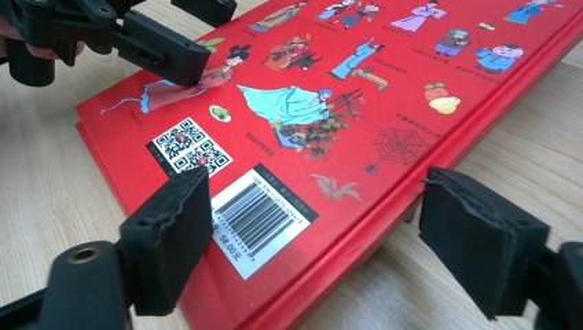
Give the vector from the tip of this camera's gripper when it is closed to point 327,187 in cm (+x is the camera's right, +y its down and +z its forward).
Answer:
(0.3, 0.0, -1.9)

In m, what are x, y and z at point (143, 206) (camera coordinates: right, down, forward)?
(-0.033, 0.010, 0.068)

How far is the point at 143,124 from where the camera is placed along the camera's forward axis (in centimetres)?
14.8

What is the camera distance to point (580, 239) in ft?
0.39

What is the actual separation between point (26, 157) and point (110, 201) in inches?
3.56

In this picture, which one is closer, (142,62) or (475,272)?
(475,272)

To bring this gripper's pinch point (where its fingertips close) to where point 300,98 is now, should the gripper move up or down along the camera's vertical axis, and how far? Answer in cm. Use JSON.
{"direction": "up", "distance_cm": 3.6}

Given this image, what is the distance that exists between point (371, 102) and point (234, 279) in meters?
0.08

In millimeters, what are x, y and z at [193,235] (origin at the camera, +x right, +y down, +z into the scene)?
(-25, 18, 77)

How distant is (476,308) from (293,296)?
0.253ft

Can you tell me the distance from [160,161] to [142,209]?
60 mm

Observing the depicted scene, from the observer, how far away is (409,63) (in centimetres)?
13.2

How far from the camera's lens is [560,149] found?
14.4 cm

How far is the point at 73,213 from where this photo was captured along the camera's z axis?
16.4cm

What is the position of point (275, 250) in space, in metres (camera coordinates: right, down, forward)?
(-0.004, 0.024, 0.084)

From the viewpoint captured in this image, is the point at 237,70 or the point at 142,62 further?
the point at 237,70

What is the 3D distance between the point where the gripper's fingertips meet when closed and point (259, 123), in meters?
0.04

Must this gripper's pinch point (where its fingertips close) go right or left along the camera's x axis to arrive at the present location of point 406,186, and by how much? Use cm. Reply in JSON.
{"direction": "right", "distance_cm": 2.6}

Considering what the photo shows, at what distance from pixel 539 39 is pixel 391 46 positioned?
60 mm

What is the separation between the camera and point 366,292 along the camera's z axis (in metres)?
0.12

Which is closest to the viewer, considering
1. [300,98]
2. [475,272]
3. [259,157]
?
[475,272]

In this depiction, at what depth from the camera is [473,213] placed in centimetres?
6.7

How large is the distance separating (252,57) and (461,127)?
116 mm

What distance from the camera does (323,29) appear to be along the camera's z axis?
0.575 ft

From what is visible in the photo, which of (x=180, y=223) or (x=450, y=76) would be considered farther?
(x=450, y=76)

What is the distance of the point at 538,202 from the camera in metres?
0.13

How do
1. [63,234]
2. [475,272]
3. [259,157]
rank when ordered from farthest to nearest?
[63,234] > [259,157] > [475,272]
